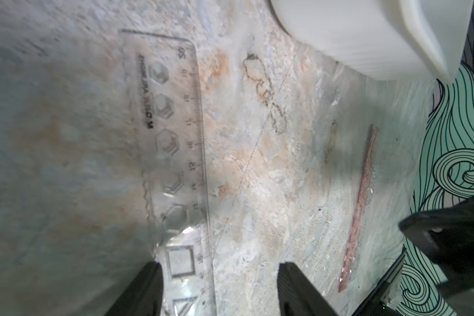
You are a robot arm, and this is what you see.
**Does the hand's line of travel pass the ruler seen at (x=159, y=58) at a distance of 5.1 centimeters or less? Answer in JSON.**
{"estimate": false}

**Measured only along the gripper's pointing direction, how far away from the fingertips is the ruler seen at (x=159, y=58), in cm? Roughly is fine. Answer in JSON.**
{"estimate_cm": 3}

